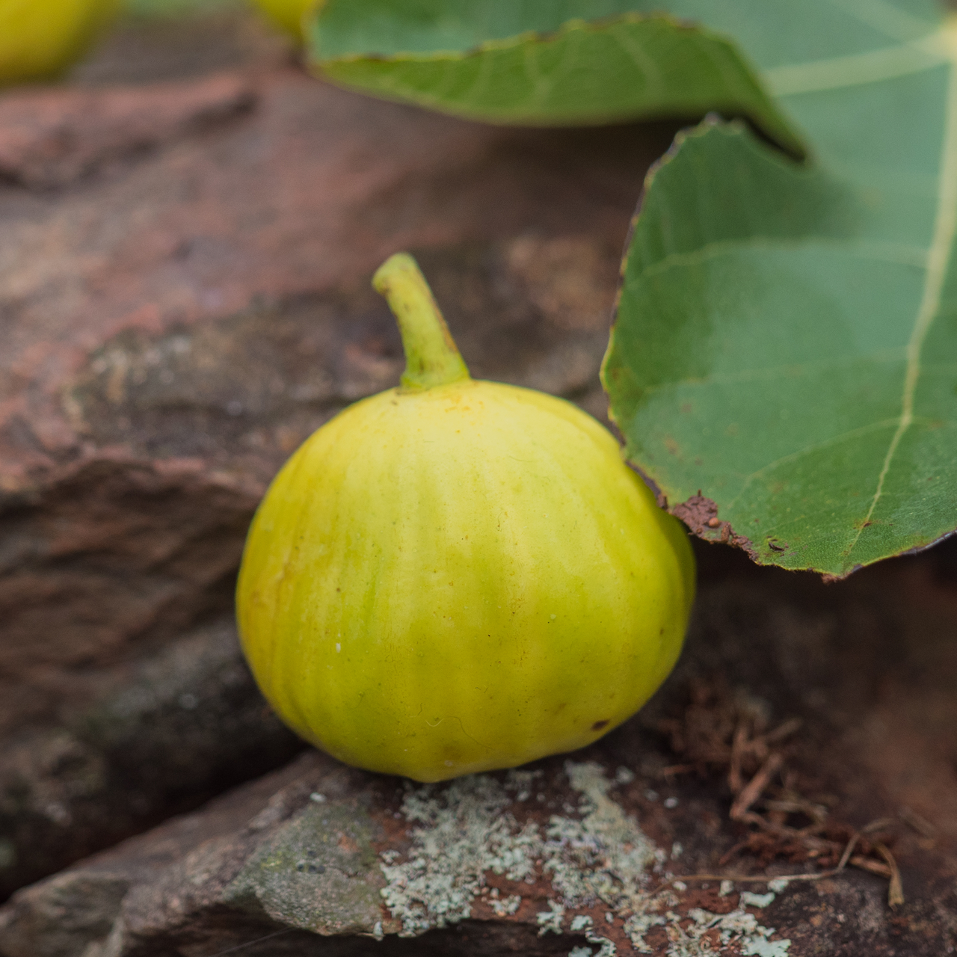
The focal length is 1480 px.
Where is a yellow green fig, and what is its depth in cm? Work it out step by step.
Position in the image: (460, 571)
Opposite edges: (291, 460), (651, 694)
Apparent span = √((651 - 291)² + (694 - 460)²) = 429 px
Physical span ≈ 4.3 cm
Distance from the camera = focal length × physical span / apparent span = 1480 × 4.3 / 429 = 14.8 cm
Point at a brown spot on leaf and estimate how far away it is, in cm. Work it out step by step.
Position in the image: (709, 522)
Opposite edges: (659, 494), (757, 554)
Apparent span = √((757 - 659)² + (554 - 494)²) = 115 px
Physical span ≈ 1.2 cm
Distance from the camera = focal length × physical span / apparent span = 1480 × 1.2 / 115 = 15.4 cm
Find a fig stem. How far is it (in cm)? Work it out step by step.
Position in the image: (419, 325)
Opposite edges: (390, 256), (443, 385)
Apparent span = √((443 - 390)² + (385 - 256)²) = 139 px
Physical span ≈ 1.5 cm
Distance from the camera = focal length × physical span / apparent span = 1480 × 1.5 / 139 = 16.0 cm
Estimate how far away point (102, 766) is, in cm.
19.2
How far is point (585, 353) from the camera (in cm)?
20.4
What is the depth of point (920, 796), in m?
0.18
